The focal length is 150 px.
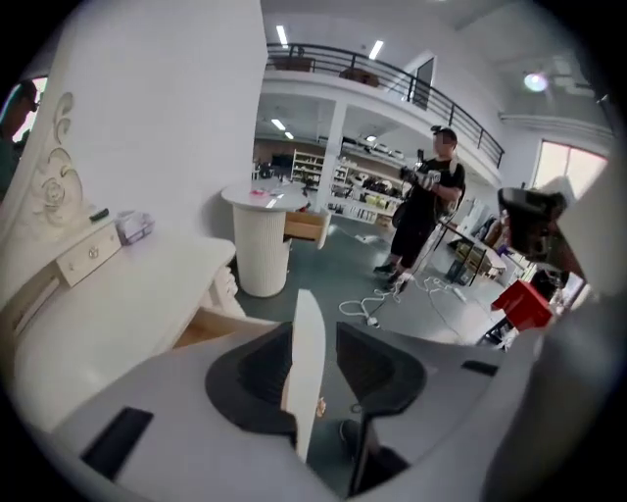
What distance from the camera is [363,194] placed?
4.06m

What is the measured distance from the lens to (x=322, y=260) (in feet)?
5.93

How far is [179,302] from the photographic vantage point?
0.606 ft

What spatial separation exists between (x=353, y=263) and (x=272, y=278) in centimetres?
117.1

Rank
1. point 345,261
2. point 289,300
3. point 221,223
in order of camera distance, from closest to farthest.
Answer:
point 221,223 < point 289,300 < point 345,261

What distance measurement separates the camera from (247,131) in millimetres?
986

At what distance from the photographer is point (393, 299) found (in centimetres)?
145.1

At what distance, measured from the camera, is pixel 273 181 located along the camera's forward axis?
4.613 ft

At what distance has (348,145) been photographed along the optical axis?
106.76 inches

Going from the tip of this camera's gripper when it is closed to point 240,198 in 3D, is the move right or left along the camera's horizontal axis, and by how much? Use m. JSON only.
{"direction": "left", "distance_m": 0.393}

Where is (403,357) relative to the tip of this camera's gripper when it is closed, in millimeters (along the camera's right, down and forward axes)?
(32, -7, -59)

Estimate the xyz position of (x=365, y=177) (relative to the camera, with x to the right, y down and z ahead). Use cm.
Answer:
(137.7, -192.9, 349.3)

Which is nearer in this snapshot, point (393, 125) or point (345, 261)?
point (345, 261)

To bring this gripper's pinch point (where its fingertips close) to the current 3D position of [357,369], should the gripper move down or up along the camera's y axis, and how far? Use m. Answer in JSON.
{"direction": "down", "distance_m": 0.018}

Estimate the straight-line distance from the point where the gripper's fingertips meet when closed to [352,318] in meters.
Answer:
1.20

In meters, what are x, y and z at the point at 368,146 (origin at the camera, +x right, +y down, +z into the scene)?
(1.221, -2.308, 2.720)

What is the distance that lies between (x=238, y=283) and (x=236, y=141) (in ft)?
3.78

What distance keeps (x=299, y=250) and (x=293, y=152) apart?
615.3 cm

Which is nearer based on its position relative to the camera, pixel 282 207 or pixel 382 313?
pixel 282 207

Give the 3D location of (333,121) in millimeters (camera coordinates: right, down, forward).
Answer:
(408, -2600, 2353)

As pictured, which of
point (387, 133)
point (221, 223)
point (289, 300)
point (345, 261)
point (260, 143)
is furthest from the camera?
point (260, 143)

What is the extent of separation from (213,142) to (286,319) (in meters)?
1.25

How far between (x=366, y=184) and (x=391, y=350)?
402.2cm

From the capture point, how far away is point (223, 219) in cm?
102.2

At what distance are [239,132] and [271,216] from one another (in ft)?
2.61

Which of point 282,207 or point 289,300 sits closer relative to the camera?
point 282,207

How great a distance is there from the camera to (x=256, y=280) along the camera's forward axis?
1.04m
